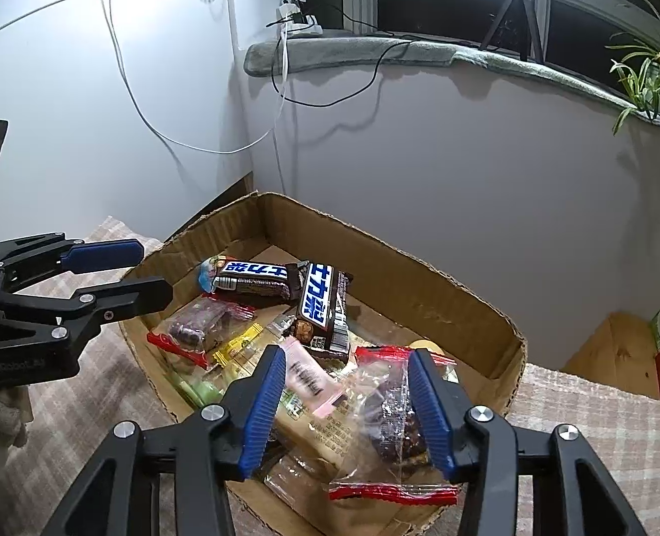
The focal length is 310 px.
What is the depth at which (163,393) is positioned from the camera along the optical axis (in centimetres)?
14.6

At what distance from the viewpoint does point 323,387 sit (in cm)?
15.9

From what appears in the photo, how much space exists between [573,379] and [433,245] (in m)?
0.489

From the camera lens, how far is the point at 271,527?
9.3 cm

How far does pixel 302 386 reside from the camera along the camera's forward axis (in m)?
0.160

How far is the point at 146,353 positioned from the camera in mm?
178

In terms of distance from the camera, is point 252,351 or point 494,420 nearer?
point 494,420

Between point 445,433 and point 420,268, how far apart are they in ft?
0.473

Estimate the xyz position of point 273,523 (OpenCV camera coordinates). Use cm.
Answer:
(-2.6, 10.8, 9.6)

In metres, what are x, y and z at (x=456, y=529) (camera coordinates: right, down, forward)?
(0.075, 0.159, 0.125)

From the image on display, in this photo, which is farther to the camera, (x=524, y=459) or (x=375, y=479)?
(x=375, y=479)

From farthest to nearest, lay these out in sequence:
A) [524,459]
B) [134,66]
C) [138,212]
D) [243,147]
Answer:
[243,147]
[138,212]
[134,66]
[524,459]

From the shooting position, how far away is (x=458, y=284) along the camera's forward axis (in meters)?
0.186

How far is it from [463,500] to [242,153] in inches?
30.22

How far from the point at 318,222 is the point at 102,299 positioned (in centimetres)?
17.7

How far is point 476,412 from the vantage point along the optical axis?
7.1cm

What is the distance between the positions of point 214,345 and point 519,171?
1.775ft

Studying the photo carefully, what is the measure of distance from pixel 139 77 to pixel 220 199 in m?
0.412

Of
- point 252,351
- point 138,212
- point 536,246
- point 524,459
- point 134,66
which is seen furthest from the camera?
point 536,246

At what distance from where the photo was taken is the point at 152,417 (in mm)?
190

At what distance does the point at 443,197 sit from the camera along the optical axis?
0.568m

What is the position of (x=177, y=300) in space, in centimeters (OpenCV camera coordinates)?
(-14.0, 2.9, 25.7)

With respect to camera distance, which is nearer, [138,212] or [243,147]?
[138,212]
